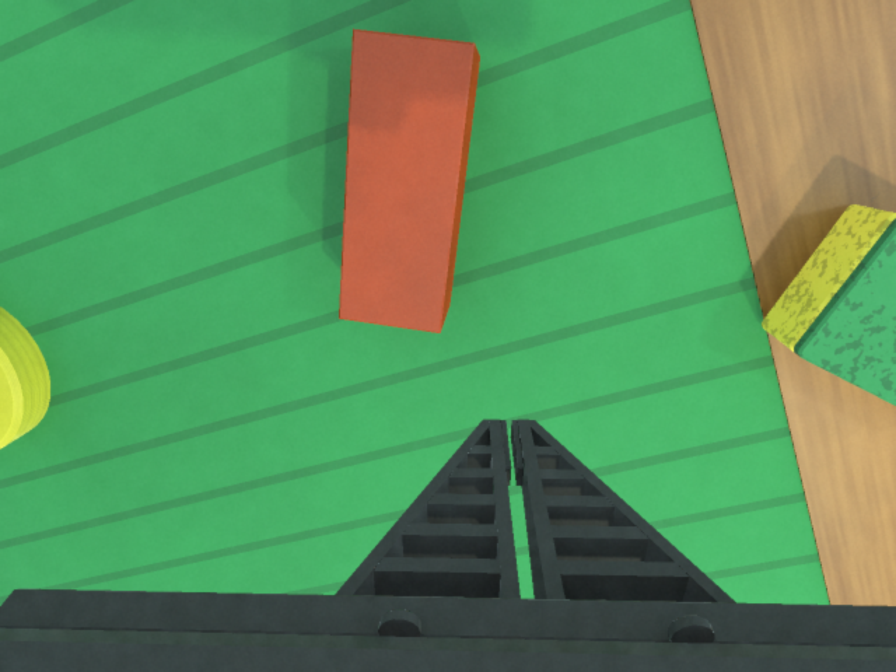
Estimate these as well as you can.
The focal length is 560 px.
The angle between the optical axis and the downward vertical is 21 deg.
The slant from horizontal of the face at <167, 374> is 0 deg.
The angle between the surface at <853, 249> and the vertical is 1 deg.
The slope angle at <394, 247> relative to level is 0 deg.
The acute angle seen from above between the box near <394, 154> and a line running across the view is 83 deg.
